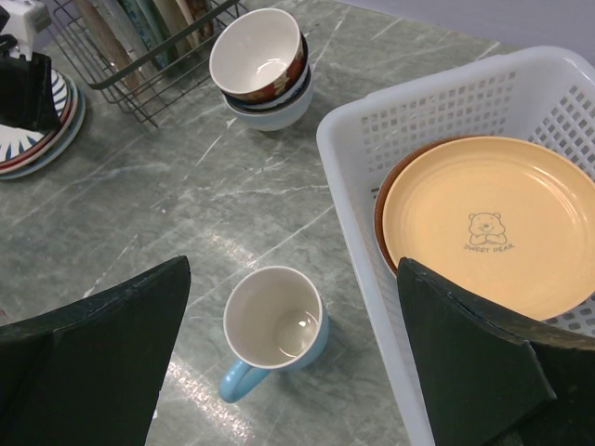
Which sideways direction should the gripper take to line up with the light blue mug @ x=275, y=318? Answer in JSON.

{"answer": "left"}

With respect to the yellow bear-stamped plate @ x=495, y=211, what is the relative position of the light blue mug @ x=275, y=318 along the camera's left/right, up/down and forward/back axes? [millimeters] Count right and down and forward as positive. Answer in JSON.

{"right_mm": -223, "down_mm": 108, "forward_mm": 2}

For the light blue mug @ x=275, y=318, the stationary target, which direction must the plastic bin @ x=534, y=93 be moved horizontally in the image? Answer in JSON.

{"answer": "left"}

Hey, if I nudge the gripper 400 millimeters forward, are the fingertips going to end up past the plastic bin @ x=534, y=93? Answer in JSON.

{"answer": true}

